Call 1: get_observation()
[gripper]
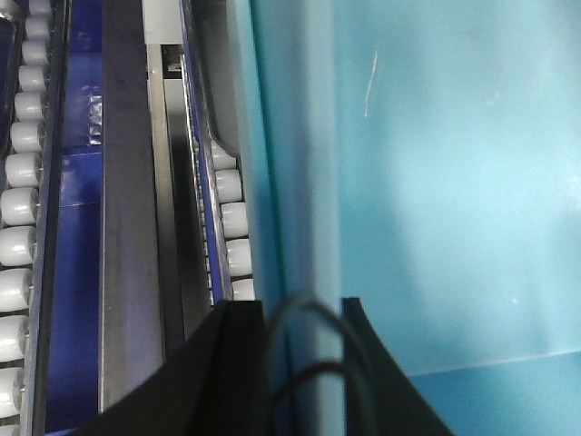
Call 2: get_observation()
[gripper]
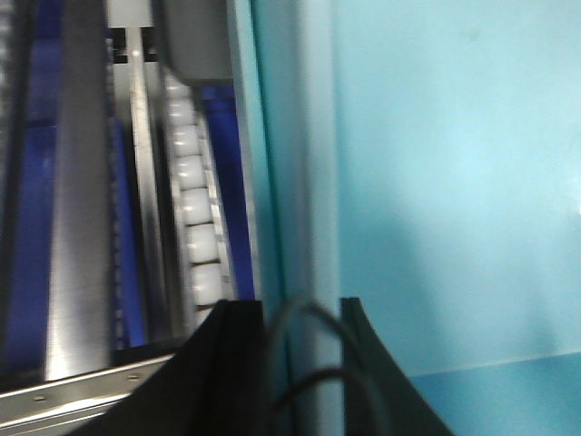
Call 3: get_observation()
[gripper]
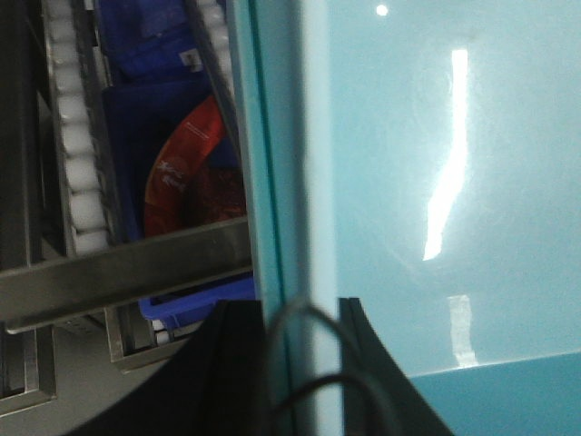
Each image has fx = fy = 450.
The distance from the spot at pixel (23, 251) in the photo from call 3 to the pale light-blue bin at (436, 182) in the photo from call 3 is 304 mm.
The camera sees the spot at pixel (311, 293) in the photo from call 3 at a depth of 86 mm.
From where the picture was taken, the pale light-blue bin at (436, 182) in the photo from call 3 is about 174 mm away.
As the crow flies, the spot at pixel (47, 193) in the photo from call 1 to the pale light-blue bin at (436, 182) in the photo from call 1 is 321 mm.
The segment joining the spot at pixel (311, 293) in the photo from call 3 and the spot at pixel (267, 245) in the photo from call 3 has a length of 13 mm.
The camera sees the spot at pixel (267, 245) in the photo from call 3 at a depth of 91 mm.
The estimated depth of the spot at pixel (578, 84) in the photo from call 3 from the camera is 196 mm.
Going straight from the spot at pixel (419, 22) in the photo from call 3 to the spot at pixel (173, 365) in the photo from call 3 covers 138 mm.
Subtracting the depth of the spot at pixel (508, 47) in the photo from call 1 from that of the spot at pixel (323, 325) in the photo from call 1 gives -115 mm.
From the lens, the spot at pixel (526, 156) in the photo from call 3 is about 190 mm away.
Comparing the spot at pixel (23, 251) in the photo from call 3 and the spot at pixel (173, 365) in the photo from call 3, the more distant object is the spot at pixel (23, 251) in the photo from call 3.
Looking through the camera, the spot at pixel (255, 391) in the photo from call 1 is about 80 mm away.
